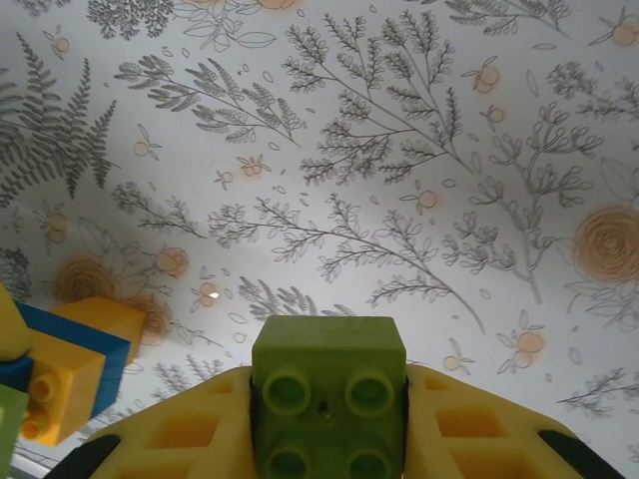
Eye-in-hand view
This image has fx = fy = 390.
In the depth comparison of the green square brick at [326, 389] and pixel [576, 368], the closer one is the green square brick at [326, 389].
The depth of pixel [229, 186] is 21.4 cm.
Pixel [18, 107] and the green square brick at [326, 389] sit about 25.1 cm from each other.
